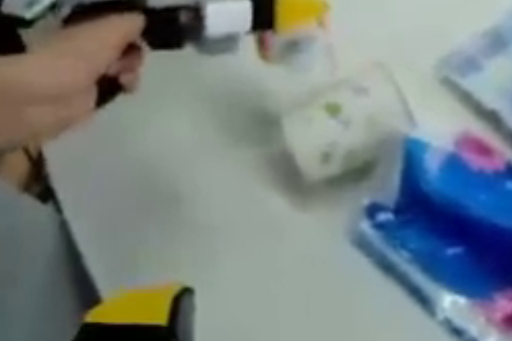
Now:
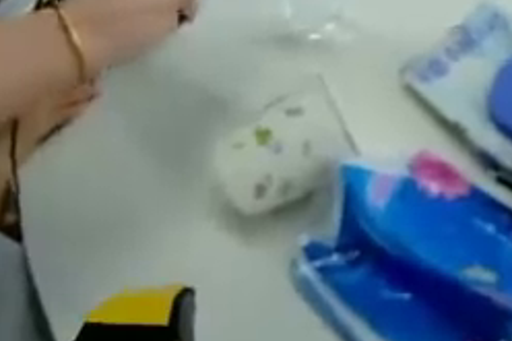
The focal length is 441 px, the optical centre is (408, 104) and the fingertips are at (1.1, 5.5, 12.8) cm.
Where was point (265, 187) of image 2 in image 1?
[330, 155]
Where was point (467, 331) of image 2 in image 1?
[509, 277]
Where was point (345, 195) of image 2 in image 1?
[406, 163]
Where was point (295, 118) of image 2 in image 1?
[361, 97]
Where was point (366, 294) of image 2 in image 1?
[421, 248]
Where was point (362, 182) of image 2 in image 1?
[421, 153]
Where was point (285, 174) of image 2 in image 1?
[350, 145]
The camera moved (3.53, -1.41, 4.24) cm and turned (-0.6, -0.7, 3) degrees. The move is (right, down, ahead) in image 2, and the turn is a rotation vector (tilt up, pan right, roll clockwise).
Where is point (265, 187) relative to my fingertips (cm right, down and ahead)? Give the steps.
Match in image 1: (330, 155)
Lens distortion: too large to triangulate
Estimated depth ≈ 23.1 cm
Right of the camera ≈ -7.9 cm
Down from the camera ≈ 4.6 cm
Offset = (right, down, depth) - fingertips = (-7.9, 4.6, 23.1) - (1.1, 5.5, 12.8) = (-9.0, -0.9, 10.3) cm
Between the fingers? no
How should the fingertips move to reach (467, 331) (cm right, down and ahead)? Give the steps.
Match in image 1: (509, 277)
Lens distortion: too large to triangulate
Estimated depth ≈ 17.4 cm
Right of the camera ≈ 2.6 cm
Down from the camera ≈ 10.0 cm
Offset = (right, down, depth) - fingertips = (2.6, 10.0, 17.4) - (1.1, 5.5, 12.8) = (1.5, 4.5, 4.6) cm
Between the fingers? no
